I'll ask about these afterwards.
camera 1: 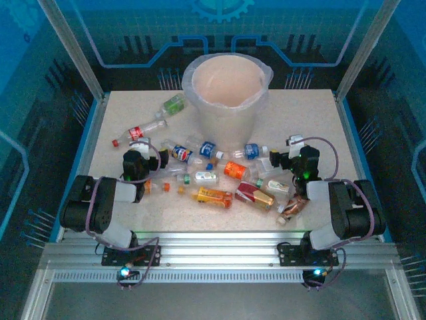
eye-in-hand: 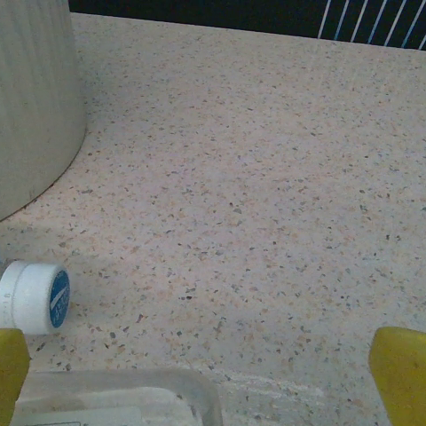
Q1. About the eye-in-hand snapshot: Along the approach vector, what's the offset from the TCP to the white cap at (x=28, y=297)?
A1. The white cap at (x=28, y=297): 4.0cm.

